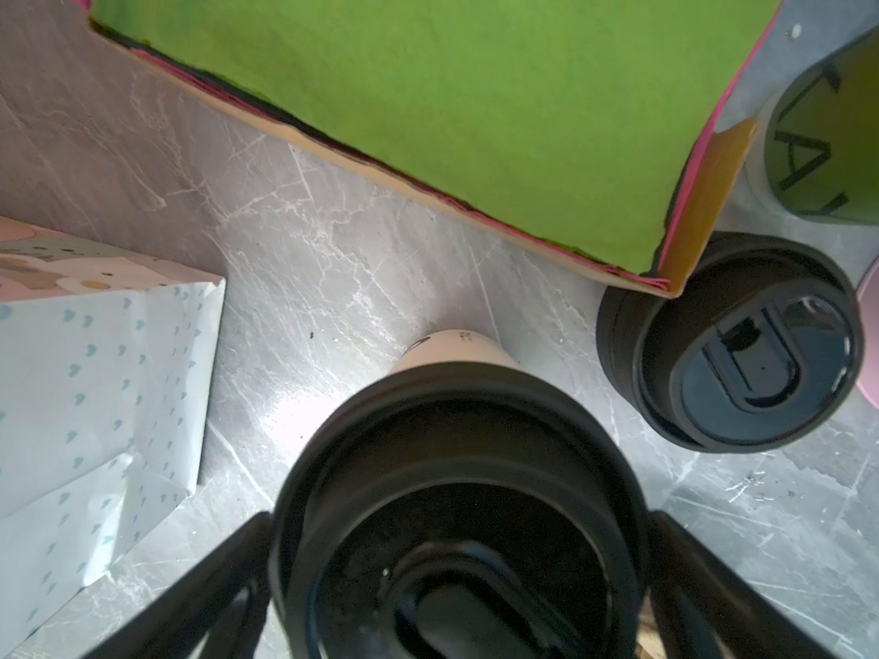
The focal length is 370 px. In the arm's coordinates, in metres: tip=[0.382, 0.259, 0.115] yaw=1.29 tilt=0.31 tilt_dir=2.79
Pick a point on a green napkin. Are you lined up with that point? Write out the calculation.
Green napkin: pixel (539, 106)
Where the gripper would land: (458, 391)
Offset right in the picture ≈ 0.029 m
Offset up in the picture ≈ 0.117 m
Picture right, in the arm's axes = (cos(yaw), sin(yaw)) = (cos(1.29), sin(1.29)) = (0.277, 0.961)
Picture up, in the arm's axes = (-sin(yaw), cos(yaw)) = (-0.961, 0.277)
Move = offset right * picture right + offset up * picture up = 0.029 * (0.277, 0.961) + 0.117 * (-0.961, 0.277) = (-0.104, 0.060) m
Target = tip + move = (0.382, 0.259) + (-0.104, 0.060) = (0.278, 0.319) m
Distance to move = sqrt((-0.104)^2 + 0.060^2) = 0.120 m
Lined up (within 0.02 m)? 0.120 >= 0.02, so no
